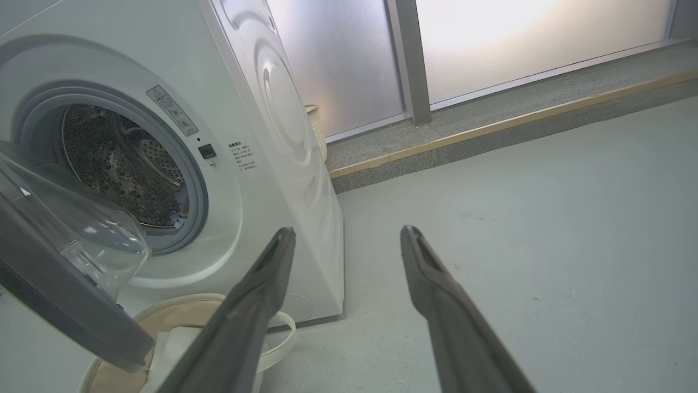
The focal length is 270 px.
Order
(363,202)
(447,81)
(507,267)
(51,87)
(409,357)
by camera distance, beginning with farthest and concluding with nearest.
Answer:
(447,81)
(363,202)
(507,267)
(409,357)
(51,87)

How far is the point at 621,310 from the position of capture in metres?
0.456

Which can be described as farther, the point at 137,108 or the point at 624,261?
the point at 624,261

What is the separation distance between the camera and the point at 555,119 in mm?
963

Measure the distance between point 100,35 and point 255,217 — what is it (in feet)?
1.049

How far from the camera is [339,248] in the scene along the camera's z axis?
2.468ft

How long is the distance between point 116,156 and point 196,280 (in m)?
0.433

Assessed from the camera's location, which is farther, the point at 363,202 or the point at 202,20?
the point at 363,202

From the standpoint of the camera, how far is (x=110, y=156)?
26.82 inches

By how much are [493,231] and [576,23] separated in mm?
1022

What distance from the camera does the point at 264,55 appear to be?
1.649 ft

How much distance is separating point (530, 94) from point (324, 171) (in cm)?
92.7

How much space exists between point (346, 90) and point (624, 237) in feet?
3.397

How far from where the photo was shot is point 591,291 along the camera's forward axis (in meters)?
0.502

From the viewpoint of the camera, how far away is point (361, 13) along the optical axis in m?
1.049

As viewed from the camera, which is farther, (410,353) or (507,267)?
(507,267)

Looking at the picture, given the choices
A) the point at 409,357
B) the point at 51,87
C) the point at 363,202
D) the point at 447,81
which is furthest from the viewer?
the point at 447,81

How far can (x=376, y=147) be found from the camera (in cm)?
110.9

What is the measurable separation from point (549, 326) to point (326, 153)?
0.938 meters

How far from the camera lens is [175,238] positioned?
0.511 m

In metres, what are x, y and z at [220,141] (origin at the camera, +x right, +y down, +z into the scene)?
(-0.186, -0.077, 0.394)

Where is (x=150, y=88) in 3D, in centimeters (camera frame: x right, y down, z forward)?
(-27.7, -14.8, 37.3)

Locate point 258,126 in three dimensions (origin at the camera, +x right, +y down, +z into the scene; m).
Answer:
(-0.133, -0.100, 0.402)
